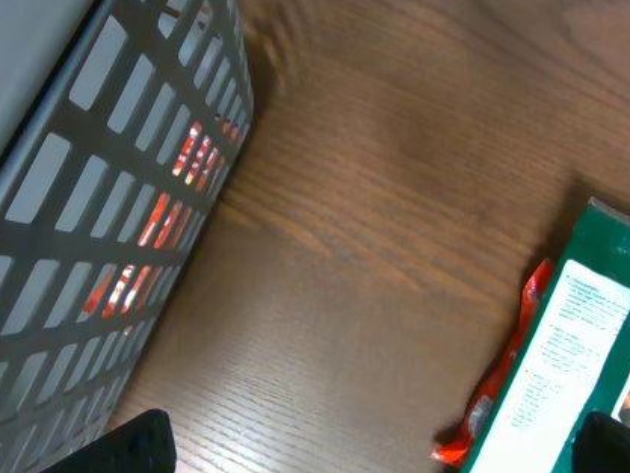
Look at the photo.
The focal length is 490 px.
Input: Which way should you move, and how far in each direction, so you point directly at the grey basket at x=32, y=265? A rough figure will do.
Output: left 0.10 m, up 0.01 m
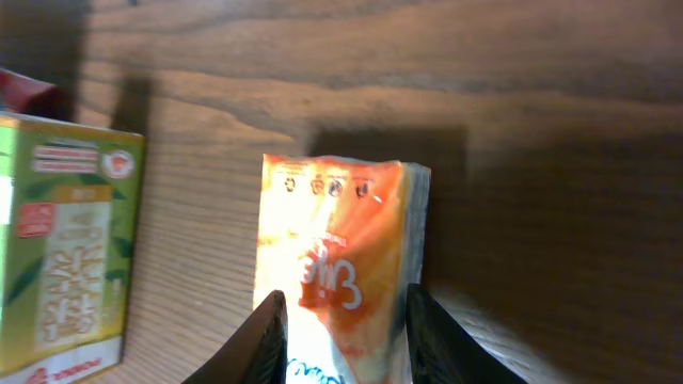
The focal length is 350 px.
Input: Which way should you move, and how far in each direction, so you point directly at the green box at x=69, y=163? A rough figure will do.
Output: left 0.12 m, up 0.02 m
